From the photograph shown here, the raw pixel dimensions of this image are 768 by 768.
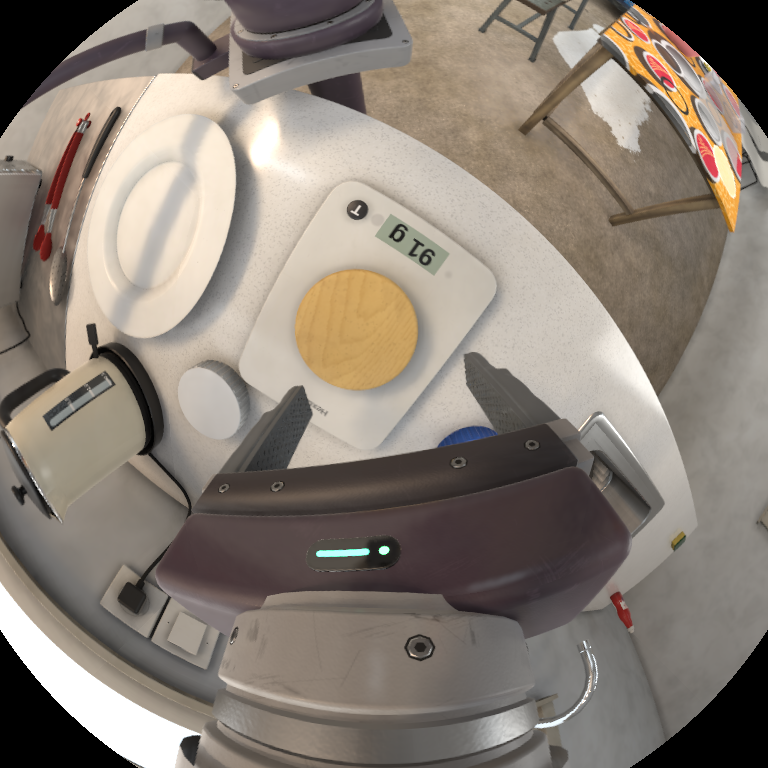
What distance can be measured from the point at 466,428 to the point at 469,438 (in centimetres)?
1.8

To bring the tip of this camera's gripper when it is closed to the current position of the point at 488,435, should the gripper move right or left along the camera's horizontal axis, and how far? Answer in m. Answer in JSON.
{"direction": "right", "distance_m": 0.110}

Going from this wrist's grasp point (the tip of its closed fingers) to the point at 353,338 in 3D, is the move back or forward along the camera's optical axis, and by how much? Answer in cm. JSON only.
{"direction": "forward", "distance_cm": 2.8}

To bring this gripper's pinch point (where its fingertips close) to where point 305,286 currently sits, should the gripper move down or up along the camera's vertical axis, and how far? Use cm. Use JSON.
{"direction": "up", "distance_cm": 8.6}

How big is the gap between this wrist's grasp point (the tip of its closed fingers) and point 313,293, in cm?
9.1

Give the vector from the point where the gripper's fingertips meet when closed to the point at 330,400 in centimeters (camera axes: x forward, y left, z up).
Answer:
(7.7, 5.2, -1.5)

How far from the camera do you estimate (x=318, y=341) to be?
0.703 feet

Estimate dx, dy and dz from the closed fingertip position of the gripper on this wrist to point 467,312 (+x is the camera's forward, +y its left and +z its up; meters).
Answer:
(0.042, -0.073, 0.064)

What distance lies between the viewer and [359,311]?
0.673 ft

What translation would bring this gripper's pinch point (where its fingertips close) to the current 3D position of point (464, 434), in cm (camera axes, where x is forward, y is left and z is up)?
(9.6, -8.6, -5.3)

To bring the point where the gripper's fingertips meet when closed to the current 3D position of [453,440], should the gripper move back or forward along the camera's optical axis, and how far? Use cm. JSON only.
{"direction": "forward", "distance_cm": 9.8}

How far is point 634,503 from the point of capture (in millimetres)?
451

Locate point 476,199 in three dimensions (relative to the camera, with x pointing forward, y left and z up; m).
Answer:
(0.203, -0.085, 0.170)

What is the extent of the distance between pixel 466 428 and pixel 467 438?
17mm

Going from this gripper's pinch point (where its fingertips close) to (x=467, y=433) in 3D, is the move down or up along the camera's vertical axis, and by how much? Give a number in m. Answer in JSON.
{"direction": "down", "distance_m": 0.052}

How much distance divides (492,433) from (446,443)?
0.052 metres

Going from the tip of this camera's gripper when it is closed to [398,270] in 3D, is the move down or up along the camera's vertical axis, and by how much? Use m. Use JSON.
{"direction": "up", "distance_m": 0.096}

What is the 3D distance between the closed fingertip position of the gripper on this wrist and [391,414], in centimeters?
8.7

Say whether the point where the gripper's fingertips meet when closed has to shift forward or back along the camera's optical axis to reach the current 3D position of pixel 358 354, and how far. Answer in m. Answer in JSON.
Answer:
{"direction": "forward", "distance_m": 0.032}

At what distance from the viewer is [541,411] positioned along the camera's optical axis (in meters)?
0.094
